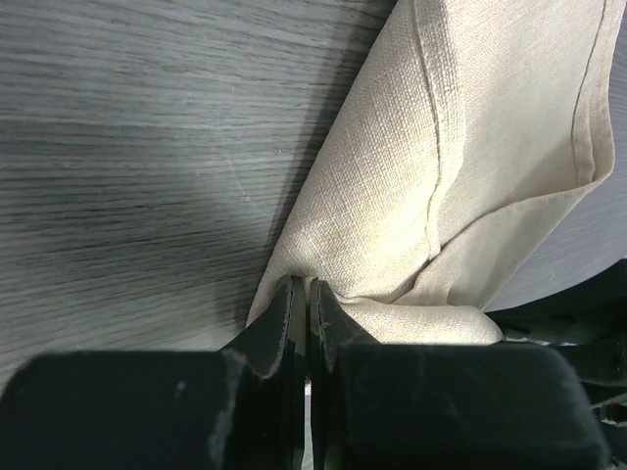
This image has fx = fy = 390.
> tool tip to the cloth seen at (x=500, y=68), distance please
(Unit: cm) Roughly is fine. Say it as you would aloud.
thirteen centimetres
